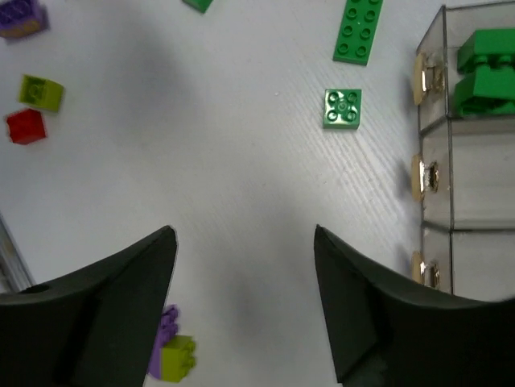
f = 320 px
Q: how wide the small green brick @ x=343, y=109 is?
A) 6.2 cm B) 12.7 cm C) 3.0 cm
A: C
Q: dist the bins @ x=467, y=161 to the small green brick @ x=343, y=109?
A) 11.7 cm B) 7.4 cm
A: A
Q: From this vantage point, how far off is the bins @ x=467, y=161?
A) 27.2 cm B) 17.2 cm C) 43.2 cm
A: A
Q: What's the camera's distance to the small green brick @ x=343, y=109?
A) 12.3 cm B) 18.5 cm C) 27.6 cm
A: C
